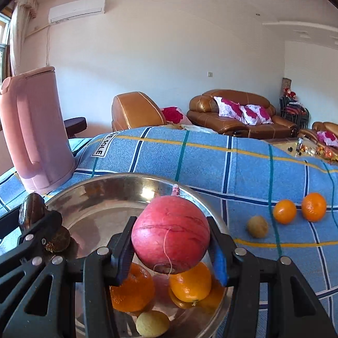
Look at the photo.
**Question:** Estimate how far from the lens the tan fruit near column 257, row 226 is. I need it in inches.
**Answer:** 6.3

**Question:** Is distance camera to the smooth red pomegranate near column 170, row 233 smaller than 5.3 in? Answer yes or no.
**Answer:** yes

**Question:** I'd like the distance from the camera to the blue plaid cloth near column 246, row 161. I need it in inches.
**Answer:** 9.5

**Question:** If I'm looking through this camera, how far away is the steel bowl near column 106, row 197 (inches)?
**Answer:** 8.4

